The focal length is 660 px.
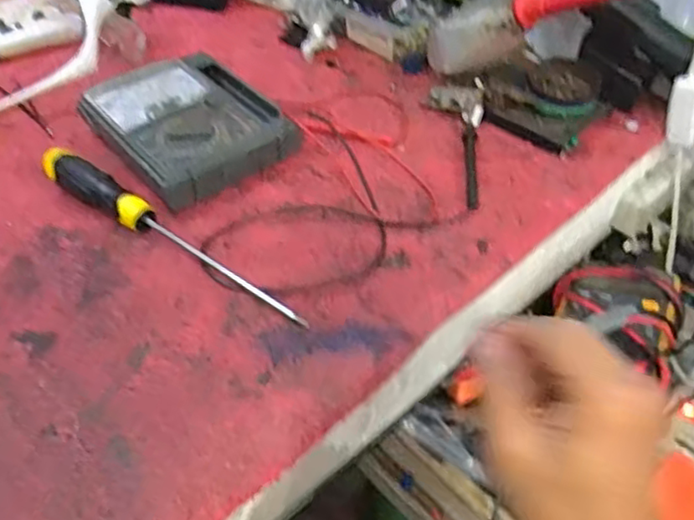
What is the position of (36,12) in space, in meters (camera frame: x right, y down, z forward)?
(-0.307, -0.244, 0.647)

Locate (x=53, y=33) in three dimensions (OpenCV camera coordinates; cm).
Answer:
(-29.7, -22.9, 66.3)

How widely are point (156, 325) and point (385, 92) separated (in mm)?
317

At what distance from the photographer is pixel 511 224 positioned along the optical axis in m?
0.477

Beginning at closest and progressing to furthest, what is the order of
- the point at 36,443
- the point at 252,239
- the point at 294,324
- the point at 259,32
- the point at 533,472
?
the point at 533,472
the point at 36,443
the point at 294,324
the point at 252,239
the point at 259,32

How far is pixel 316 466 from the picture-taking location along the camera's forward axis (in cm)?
41.0

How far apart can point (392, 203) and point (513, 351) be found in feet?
0.679

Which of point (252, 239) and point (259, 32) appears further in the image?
point (259, 32)

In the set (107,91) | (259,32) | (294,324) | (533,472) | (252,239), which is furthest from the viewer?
(259,32)

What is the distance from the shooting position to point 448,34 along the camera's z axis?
1.816 feet

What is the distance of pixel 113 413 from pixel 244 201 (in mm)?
191

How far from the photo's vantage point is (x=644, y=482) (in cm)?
26.9

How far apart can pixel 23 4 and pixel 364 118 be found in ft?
1.191

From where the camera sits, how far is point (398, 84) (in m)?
0.613

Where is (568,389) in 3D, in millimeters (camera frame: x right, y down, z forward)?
(96, 56, 284)

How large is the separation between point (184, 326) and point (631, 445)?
0.263 meters

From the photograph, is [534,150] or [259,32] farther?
[259,32]

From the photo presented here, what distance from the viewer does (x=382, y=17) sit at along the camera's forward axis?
0.616 meters

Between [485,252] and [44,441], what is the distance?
299 mm

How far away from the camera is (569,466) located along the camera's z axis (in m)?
0.275

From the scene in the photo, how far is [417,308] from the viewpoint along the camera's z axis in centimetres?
41.7

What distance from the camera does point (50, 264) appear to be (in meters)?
0.448
